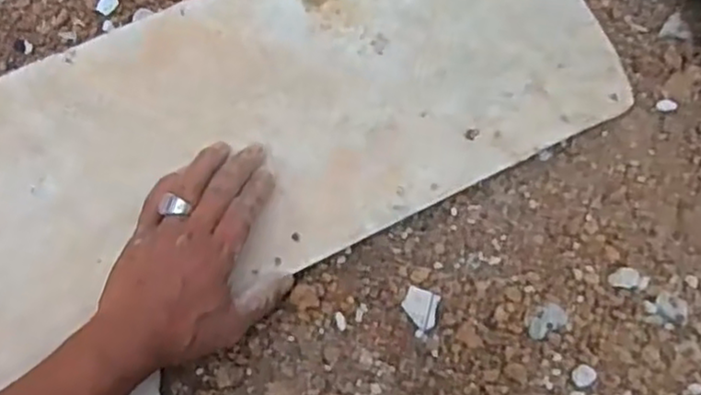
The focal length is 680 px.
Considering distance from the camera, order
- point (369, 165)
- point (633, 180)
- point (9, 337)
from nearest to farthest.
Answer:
point (9, 337)
point (369, 165)
point (633, 180)

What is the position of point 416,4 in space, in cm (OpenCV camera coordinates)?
(5.4, -16.3, 58.2)

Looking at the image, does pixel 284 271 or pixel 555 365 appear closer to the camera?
pixel 284 271

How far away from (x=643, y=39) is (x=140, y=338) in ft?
1.606

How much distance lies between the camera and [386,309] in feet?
1.848

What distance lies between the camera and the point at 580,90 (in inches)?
23.73

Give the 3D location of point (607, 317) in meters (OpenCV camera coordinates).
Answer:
(0.195, 0.091, 0.586)

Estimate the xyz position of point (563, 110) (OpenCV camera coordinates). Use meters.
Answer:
(0.171, -0.073, 0.598)

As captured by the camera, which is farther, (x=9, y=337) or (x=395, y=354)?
(x=395, y=354)

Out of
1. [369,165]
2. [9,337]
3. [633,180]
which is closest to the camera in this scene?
[9,337]

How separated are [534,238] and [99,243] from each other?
346 millimetres

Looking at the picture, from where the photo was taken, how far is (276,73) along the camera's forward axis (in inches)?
21.54

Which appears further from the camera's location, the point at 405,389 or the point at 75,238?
the point at 405,389

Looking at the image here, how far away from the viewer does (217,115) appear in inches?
20.71

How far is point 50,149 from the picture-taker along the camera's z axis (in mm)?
492

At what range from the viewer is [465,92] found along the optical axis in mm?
583

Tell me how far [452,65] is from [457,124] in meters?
0.050

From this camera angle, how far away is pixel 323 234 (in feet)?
1.754

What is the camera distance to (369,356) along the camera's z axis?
55.2 centimetres

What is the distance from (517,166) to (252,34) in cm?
24.4

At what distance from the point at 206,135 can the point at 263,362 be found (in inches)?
7.05

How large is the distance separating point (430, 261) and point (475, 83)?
15.1 centimetres

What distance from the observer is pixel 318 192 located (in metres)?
0.536
